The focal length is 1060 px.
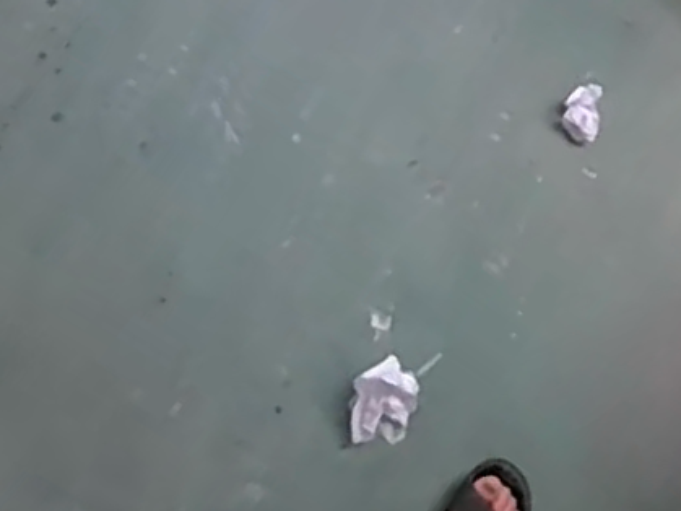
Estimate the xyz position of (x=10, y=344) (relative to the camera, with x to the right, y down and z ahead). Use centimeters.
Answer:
(-46.5, 12.5, 159.9)

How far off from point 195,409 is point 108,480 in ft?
0.50

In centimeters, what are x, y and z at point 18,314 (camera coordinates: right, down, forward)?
(-45.6, 8.4, 160.4)

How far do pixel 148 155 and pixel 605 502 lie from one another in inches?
32.55

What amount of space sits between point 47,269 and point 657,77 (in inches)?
36.66

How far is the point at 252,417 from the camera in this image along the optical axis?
4.920 feet

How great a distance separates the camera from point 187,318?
60.53 inches

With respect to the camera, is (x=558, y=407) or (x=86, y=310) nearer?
(x=558, y=407)

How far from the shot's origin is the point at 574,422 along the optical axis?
1.42 meters

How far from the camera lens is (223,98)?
1.62 m

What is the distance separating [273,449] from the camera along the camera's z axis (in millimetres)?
1483

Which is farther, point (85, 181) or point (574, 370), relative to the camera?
point (85, 181)

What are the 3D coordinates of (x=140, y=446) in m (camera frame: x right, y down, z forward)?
(-0.271, 0.262, 1.523)

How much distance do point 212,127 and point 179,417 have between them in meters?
0.42

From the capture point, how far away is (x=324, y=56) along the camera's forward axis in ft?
5.26

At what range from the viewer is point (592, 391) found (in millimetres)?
1429

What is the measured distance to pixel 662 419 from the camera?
141.5 cm

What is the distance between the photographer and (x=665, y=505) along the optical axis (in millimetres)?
1407

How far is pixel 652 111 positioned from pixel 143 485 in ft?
2.92

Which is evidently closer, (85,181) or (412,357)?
(412,357)

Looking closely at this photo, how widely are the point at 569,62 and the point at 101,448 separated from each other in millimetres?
862
